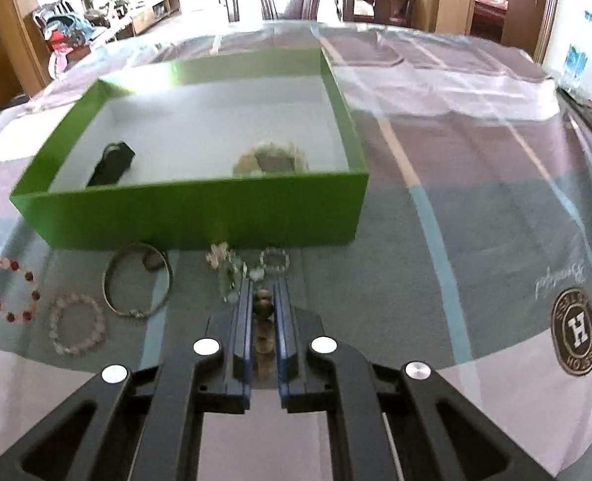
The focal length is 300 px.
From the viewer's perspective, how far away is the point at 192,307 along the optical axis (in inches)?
7.75

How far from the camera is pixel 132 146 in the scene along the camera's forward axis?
0.294m

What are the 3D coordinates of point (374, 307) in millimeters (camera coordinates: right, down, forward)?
(54, 46, 198)

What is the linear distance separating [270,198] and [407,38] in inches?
22.62

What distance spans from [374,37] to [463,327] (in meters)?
0.552

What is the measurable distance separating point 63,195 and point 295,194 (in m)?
0.158

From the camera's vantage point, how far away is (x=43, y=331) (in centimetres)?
17.4

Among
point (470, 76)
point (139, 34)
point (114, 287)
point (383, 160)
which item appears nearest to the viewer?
point (114, 287)

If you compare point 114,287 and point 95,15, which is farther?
point 95,15

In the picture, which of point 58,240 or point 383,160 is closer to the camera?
point 58,240

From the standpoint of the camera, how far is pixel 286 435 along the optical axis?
15.2cm

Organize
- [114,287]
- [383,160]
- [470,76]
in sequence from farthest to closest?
[470,76], [383,160], [114,287]

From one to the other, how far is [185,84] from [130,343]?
0.278 metres

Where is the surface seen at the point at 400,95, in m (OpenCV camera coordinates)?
(0.144, -0.188, 0.355)

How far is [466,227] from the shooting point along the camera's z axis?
0.763 feet

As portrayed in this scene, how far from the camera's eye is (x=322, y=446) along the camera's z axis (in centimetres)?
14.8

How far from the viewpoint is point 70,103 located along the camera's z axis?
385 mm

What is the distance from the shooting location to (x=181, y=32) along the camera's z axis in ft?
1.814

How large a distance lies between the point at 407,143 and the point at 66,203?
1.036ft

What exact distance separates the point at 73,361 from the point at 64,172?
187 mm

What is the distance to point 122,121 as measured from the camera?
32.1 cm

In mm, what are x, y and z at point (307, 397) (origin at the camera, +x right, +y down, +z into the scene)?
(4, 40, 70)

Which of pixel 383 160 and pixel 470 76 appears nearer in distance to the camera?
pixel 383 160
